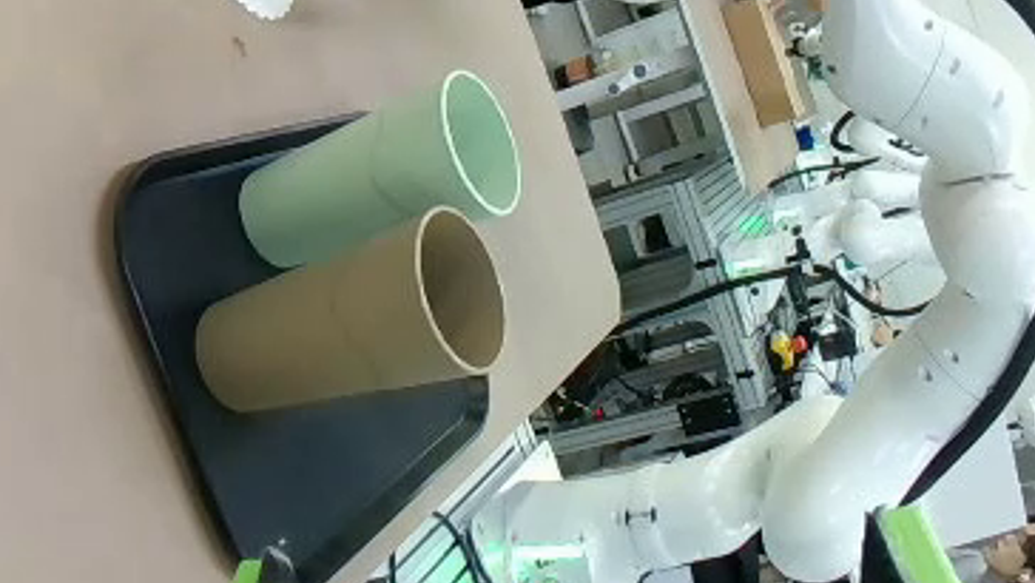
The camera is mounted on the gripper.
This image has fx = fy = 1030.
(1) How long is the tan cup at (402, 311) in reality?
Solution: I'd guess 17.2 cm.
(2) What is the direct line distance between the green cup at (439, 146) and the tray at (305, 479)?
Solution: The distance is about 22.3 cm.
(3) Let me know whether the tan cup at (402, 311) exceeds 10 cm in width.
Solution: No
(4) Could you estimate how far the tray at (305, 479) is from the camera?
Solution: Roughly 61.4 cm.
(5) How far away from the viewer does the green cup at (439, 146) sit?
Solution: The depth is 55.3 cm.
